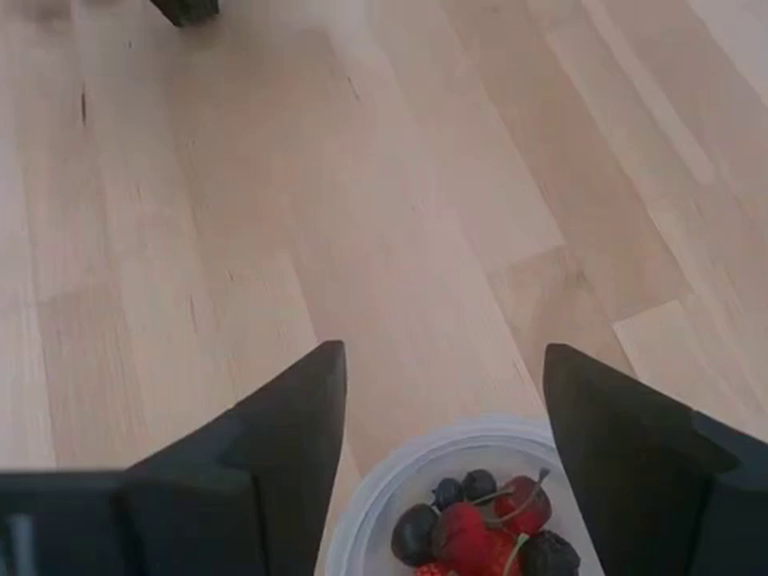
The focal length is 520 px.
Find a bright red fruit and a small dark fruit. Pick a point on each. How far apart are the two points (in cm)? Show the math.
Bright red fruit: at (522, 506), depth ≈ 21.1 cm
Small dark fruit: at (479, 482), depth ≈ 22.4 cm
Difference across the image ≈ 1.6 cm
Depth difference = 22.4 - 21.1 = 1.3 cm
Total distance = √(difference across the image² + depth difference²) = √(1.6² + 1.3²) = 2.1 cm
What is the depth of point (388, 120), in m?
0.305
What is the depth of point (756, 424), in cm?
23.4
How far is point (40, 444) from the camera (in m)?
0.255
